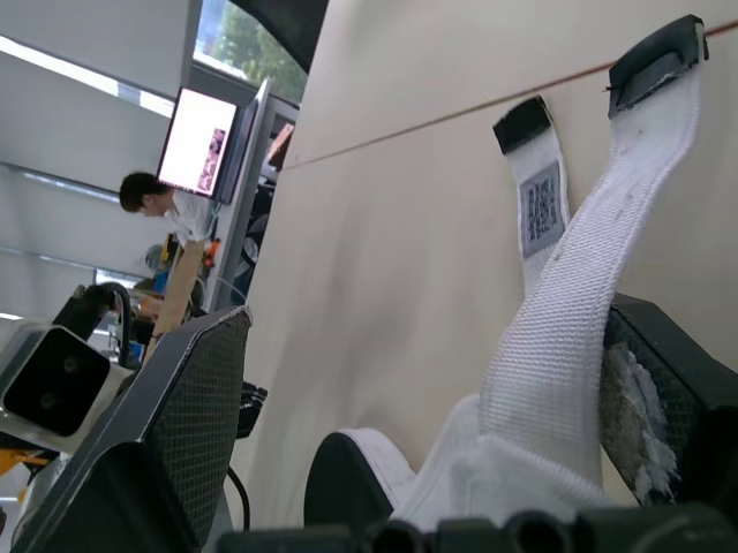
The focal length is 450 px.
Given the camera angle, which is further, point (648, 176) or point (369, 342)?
point (369, 342)

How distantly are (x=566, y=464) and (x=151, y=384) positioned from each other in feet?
0.223

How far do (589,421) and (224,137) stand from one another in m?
1.363

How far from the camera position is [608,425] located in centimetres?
7.7

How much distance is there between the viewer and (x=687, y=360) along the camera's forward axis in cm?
6.6

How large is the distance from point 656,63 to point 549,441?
8.9 centimetres

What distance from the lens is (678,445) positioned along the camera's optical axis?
6.1cm

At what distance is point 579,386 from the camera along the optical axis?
74 mm

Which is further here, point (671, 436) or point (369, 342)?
point (369, 342)

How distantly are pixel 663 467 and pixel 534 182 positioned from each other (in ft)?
0.485

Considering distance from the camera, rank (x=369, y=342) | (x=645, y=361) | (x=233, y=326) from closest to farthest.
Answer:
(x=645, y=361), (x=233, y=326), (x=369, y=342)

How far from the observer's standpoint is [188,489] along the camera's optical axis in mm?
68

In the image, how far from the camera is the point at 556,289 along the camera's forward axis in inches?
3.31

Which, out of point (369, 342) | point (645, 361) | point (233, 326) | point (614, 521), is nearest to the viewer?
point (614, 521)

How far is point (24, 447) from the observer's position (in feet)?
0.716

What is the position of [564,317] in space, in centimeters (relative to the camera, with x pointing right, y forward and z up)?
(3.4, 7.9, -0.7)

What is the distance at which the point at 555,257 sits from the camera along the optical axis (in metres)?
0.091

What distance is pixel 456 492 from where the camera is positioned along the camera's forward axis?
102 millimetres

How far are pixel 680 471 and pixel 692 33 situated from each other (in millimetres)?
91

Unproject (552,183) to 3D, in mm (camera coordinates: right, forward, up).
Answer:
(74, 182, 39)

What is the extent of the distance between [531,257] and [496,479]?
0.380 feet

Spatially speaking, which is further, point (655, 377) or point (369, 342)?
point (369, 342)

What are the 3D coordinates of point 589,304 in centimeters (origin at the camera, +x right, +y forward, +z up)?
(3.7, 7.6, -0.4)
